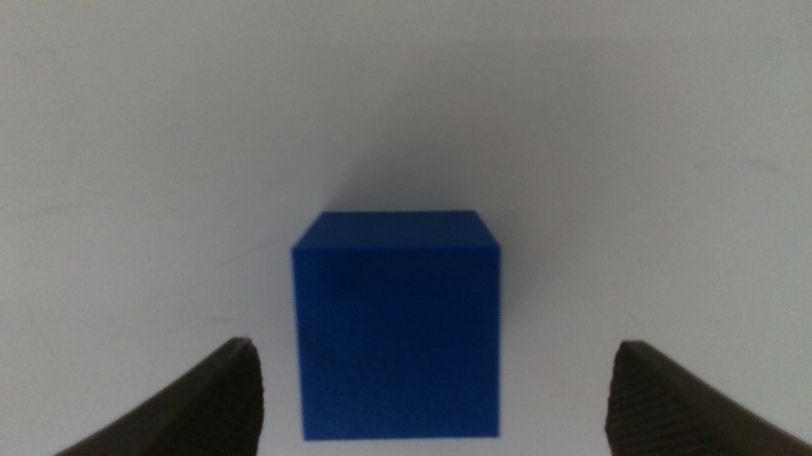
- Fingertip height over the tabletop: 7 centimetres
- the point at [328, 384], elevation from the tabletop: 5 centimetres
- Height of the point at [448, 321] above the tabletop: 5 centimetres
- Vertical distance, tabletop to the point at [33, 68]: 0 centimetres
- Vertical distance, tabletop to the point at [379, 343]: 5 centimetres
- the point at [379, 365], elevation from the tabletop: 5 centimetres
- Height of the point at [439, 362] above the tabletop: 5 centimetres
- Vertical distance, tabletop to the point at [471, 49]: 0 centimetres
